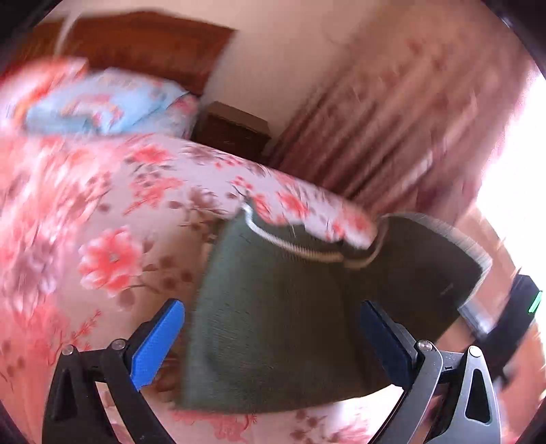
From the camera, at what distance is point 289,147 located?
4.548 feet

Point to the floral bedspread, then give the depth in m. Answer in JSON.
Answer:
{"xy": [102, 239], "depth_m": 0.177}

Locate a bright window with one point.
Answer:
(512, 171)

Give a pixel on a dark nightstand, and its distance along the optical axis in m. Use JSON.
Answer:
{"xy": [232, 130], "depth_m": 1.242}

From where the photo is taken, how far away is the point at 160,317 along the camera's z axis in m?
0.089

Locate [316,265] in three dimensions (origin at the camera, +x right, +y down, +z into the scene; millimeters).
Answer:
(66, 41, 302)

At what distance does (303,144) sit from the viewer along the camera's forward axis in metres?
1.239

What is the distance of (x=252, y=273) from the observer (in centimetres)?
23.6

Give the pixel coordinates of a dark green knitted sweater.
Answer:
(273, 324)

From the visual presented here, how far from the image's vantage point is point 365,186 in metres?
0.700

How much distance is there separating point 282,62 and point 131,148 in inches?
58.62

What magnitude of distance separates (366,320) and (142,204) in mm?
272

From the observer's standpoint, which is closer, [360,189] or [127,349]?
[127,349]

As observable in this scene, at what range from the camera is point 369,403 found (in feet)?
0.660

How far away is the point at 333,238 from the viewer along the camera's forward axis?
40.7cm

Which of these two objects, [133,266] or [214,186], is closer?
[133,266]

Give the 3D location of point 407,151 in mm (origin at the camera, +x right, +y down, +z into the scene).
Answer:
(447, -284, 539)

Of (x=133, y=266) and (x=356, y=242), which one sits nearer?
(x=133, y=266)

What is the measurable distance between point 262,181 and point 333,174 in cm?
62.1

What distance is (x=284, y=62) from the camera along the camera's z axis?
1162 millimetres

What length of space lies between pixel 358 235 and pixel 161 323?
477mm

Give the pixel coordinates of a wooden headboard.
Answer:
(143, 44)
